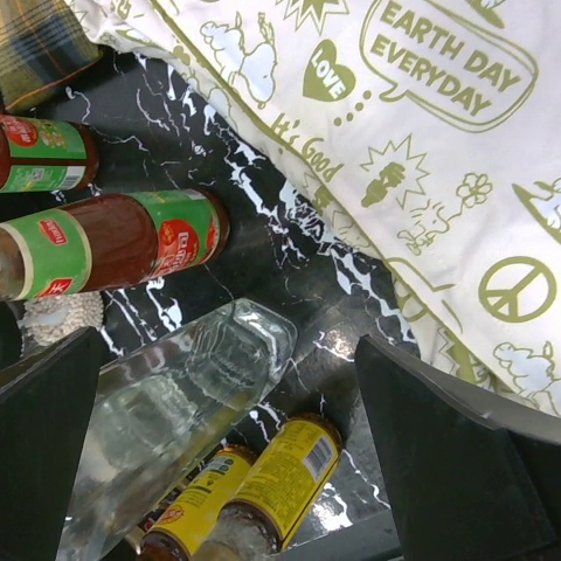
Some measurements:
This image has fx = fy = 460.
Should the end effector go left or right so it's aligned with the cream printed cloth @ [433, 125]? Right
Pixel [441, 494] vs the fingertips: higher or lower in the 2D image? Lower
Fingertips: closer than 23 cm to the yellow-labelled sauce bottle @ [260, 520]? Yes
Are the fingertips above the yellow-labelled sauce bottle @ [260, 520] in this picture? Yes
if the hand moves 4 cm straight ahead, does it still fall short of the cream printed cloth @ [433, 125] Yes
